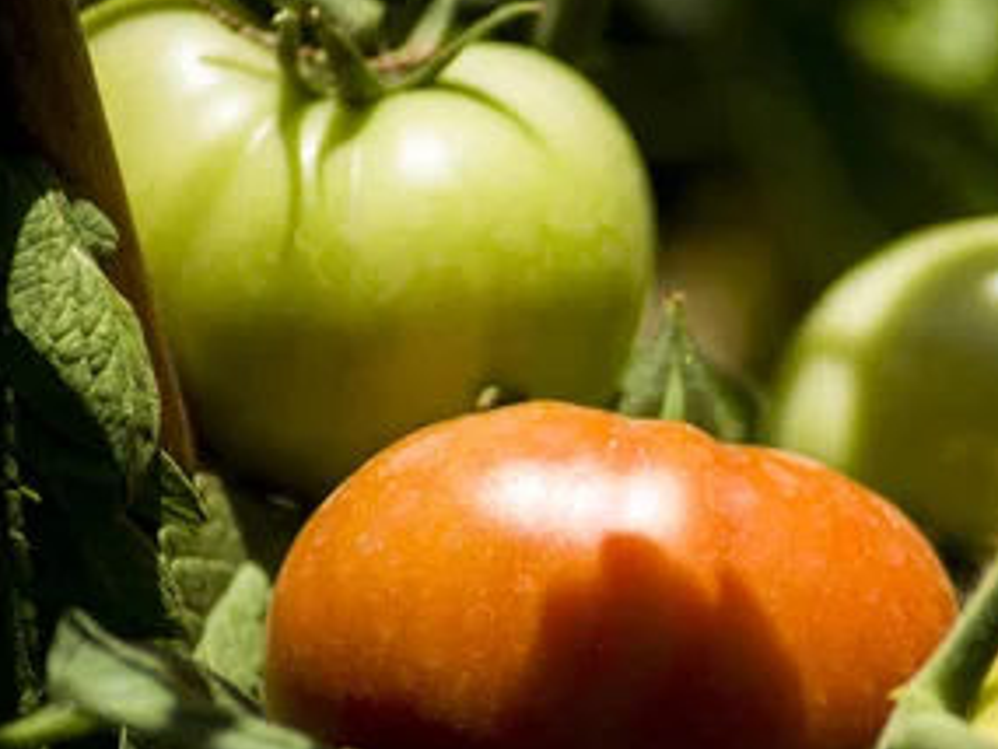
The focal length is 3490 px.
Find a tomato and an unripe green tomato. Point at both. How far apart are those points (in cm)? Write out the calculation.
Tomato: pixel (611, 663), depth: about 38.3 cm
Unripe green tomato: pixel (365, 236), depth: about 41.6 cm
Offset across the image: about 5.8 cm
Depth offset = 41.6 - 38.3 = 3.3 cm
Total distance = sqrt(offset across the image^2 + depth offset^2) = sqrt(5.8^2 + 3.3^2) = 6.7 cm
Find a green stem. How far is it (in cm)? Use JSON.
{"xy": [996, 617], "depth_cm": 35.6}
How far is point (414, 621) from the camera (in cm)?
38.4
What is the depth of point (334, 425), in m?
0.43
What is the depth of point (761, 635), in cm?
38.8
